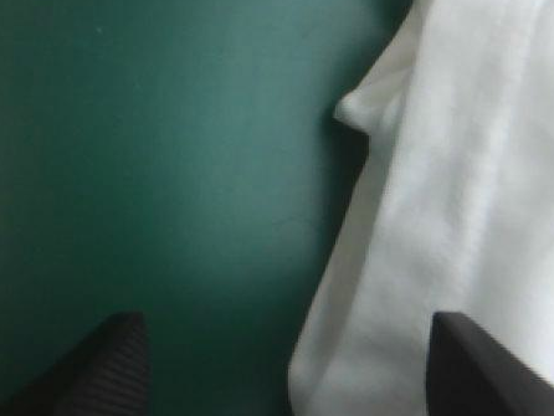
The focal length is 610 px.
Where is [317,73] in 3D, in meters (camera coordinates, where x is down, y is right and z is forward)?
(-0.036, 0.011, 0.162)

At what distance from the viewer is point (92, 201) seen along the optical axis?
0.148 metres

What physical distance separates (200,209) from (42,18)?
0.059 meters

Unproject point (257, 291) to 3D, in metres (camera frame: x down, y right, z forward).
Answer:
(0.021, -0.005, 0.157)

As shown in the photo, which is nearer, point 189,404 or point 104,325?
point 104,325

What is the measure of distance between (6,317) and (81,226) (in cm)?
2.6

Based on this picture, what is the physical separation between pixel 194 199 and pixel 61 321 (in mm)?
42

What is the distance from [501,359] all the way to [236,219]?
7.8 centimetres

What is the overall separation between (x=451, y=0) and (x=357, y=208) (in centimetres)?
5.5

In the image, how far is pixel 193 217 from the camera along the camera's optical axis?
154mm

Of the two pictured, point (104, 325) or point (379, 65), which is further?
point (379, 65)

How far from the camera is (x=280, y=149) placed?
0.159 meters

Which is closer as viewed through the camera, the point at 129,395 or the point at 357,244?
the point at 129,395

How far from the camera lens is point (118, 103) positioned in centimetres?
15.0

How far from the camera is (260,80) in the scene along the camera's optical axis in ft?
0.520

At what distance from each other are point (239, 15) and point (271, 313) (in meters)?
0.077

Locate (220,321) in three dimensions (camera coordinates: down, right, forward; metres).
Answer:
(0.028, -0.014, 0.155)

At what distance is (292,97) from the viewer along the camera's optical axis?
0.160 m

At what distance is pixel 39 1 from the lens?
0.147 meters

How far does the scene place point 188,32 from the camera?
0.155 meters

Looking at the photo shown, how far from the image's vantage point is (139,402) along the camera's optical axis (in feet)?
0.372
